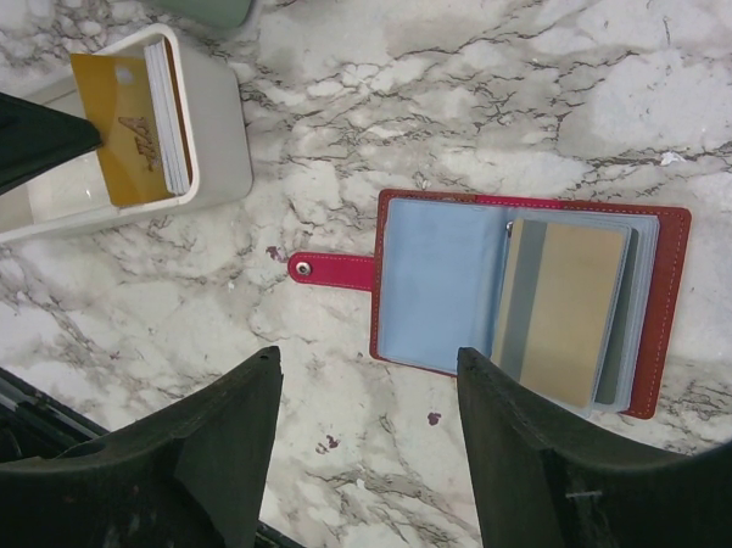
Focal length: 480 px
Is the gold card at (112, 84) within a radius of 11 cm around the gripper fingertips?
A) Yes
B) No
B)
